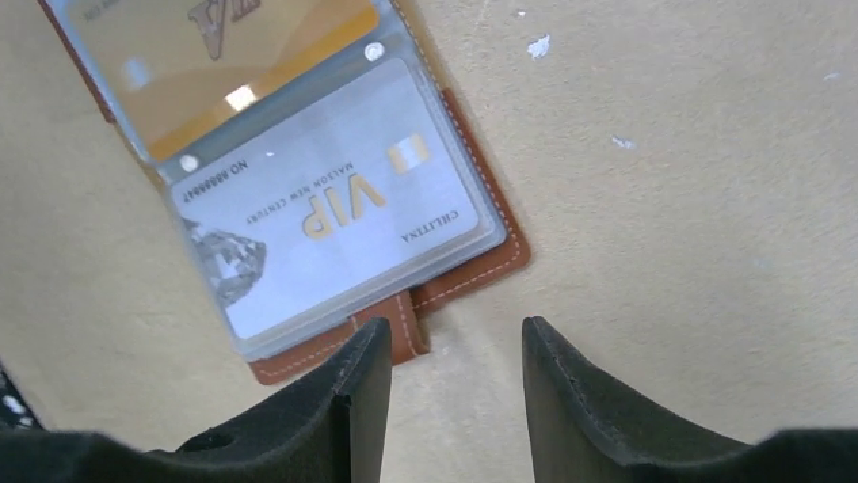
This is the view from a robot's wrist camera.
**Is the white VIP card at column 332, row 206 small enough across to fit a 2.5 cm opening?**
No.

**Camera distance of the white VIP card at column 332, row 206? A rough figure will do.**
18 cm.

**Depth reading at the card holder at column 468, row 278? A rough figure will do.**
18 cm.

